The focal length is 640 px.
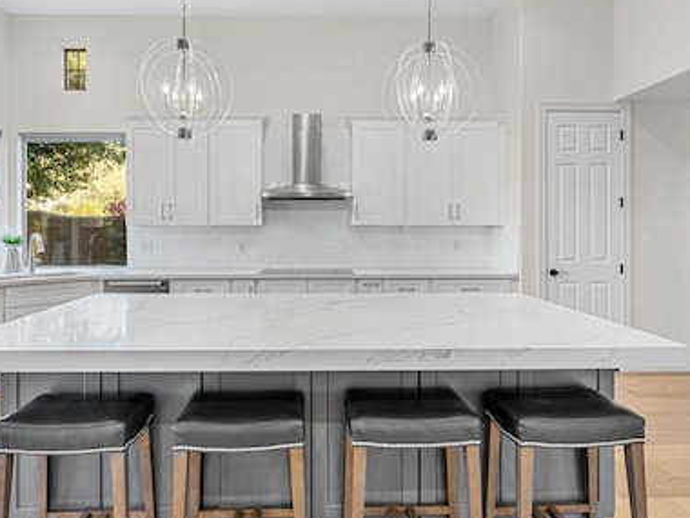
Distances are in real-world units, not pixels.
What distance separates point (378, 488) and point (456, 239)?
372cm

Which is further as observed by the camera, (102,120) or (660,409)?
(102,120)

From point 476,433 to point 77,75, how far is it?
5.17 metres

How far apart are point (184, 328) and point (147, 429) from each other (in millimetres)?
377

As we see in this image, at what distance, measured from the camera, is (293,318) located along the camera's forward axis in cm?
251

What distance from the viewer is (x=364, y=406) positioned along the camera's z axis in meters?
2.18

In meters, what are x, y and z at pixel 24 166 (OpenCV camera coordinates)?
(-2.98, -0.86, 5.84)

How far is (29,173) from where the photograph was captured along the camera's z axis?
588 cm

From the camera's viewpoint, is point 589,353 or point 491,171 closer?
point 589,353

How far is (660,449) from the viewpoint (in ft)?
12.0

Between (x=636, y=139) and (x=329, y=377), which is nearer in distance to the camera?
(x=329, y=377)

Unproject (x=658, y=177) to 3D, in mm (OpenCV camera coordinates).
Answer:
(2584, -682, 5382)

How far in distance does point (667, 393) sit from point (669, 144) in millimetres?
2026

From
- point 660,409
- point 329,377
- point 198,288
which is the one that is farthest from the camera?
point 198,288

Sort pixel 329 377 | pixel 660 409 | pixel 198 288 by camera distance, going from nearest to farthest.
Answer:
pixel 329 377, pixel 660 409, pixel 198 288

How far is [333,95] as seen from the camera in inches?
229

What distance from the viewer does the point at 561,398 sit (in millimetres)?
2263

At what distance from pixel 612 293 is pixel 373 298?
3011 millimetres

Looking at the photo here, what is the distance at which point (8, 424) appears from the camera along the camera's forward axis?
1.97 metres

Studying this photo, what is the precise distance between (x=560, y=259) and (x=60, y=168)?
4523mm

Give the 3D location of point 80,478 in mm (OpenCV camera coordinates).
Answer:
(-991, 819, 2429)

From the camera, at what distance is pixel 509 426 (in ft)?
7.01

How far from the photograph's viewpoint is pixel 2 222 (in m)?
5.67
